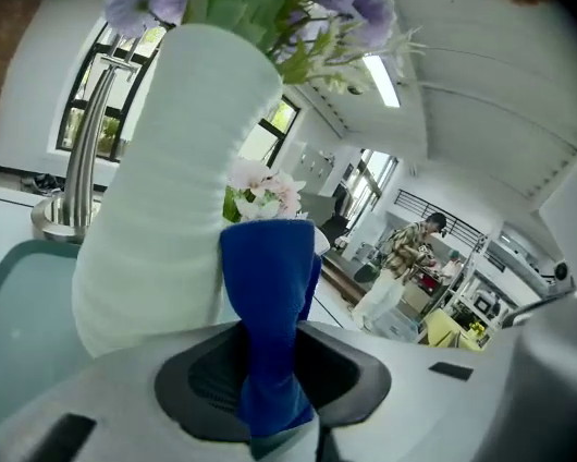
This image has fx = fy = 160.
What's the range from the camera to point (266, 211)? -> Approx. 226 mm
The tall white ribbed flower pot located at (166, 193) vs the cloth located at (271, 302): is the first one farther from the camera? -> No
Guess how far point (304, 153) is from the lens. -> Approx. 2718 mm
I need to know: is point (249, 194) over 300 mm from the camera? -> No
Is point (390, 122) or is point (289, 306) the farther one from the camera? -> Point (390, 122)
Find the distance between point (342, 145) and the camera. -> Approx. 3604 mm
